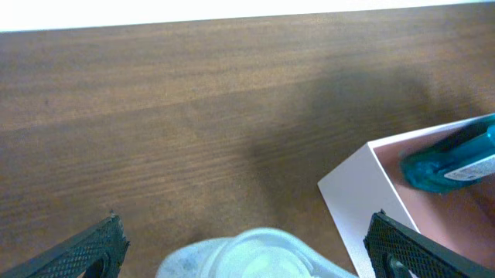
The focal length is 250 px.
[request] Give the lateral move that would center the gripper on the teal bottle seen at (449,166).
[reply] Right 205 millimeters.
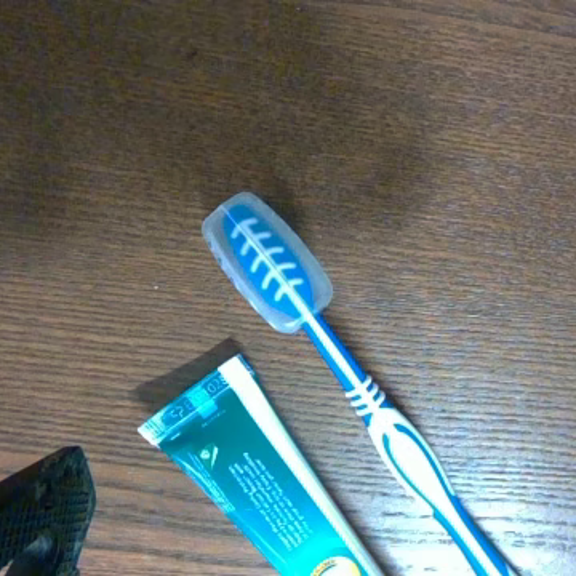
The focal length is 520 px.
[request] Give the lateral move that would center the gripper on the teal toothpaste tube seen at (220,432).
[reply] Left 34 millimeters.
